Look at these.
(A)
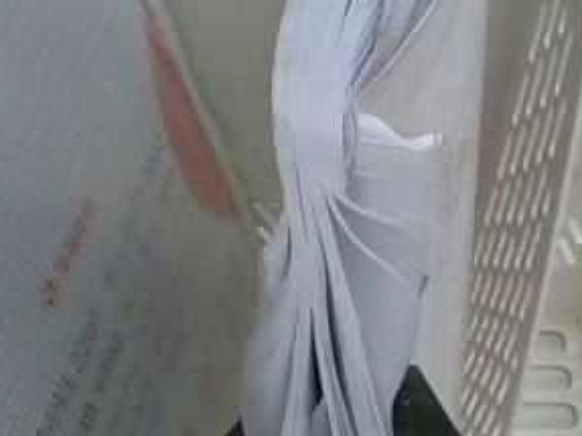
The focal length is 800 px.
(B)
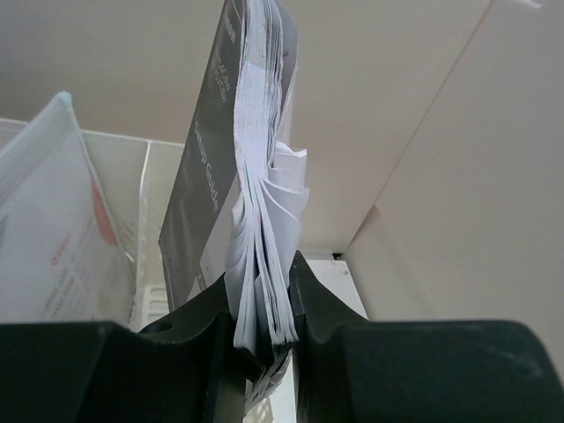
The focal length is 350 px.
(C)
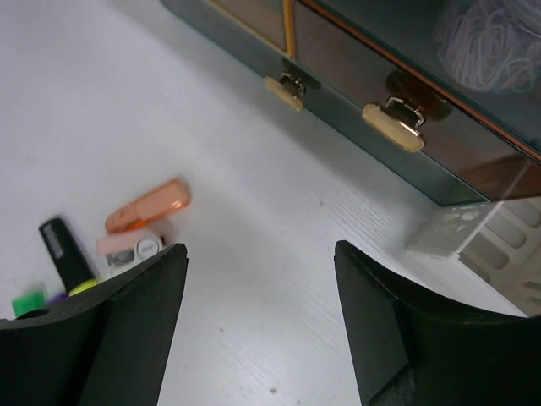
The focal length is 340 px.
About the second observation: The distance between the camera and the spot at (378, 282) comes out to 64.2 centimetres.
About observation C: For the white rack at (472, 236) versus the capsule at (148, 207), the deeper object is the capsule.
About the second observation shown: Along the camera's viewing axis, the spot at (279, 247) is 10.0 centimetres out.
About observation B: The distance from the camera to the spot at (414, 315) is 54.3 centimetres.
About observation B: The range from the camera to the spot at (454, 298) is 47.1 centimetres.
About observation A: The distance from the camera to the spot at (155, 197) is 29.1 centimetres.
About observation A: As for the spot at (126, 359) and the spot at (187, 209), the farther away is the spot at (187, 209).
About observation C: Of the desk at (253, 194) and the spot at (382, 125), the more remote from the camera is the desk at (253, 194).
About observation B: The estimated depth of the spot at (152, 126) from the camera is 48.4 centimetres.
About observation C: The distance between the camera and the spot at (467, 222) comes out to 22.5 centimetres.
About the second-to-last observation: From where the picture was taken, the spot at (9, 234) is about 25.3 centimetres away.
